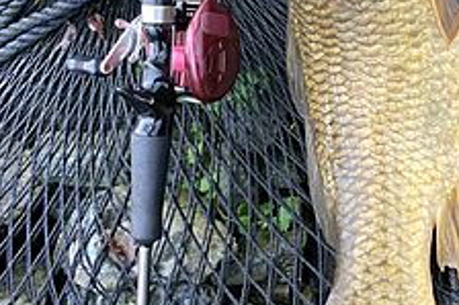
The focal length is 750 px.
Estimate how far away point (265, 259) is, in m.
0.70
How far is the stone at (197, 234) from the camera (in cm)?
70.3
